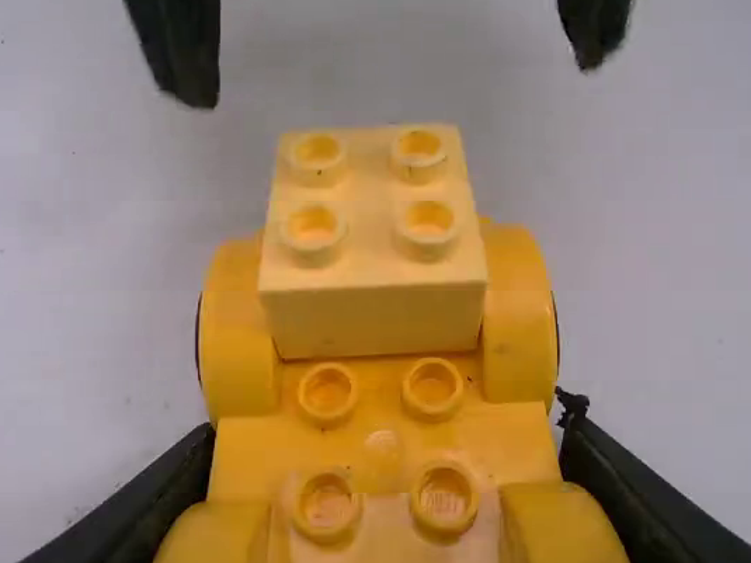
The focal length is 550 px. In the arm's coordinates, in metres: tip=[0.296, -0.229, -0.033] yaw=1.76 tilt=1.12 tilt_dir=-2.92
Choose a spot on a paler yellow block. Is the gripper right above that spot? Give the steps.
Paler yellow block: pixel (372, 316)
Spot straight below the gripper: (392, 450)
Error right in the image ≈ -0.001 m
Error up in the image ≈ 0.009 m
Image right, in the arm's axes = (cos(yaw), sin(yaw)) = (cos(1.76), sin(1.76)) = (-0.188, 0.982)
Image up, in the arm's axes = (-sin(yaw), cos(yaw)) = (-0.982, -0.188)
Move = error right × image right + error up × image up = -0.001 × (-0.188, 0.982) + 0.009 × (-0.982, -0.188) = (-0.009, -0.003) m
Goal = tip + move = (0.296, -0.229) + (-0.009, -0.003) = (0.287, -0.232) m
Length of the move = √((-0.009)² + (-0.003)²) = 0.009 m
Lined up (within 0.02 m)? 0.009 < 0.02, so yes
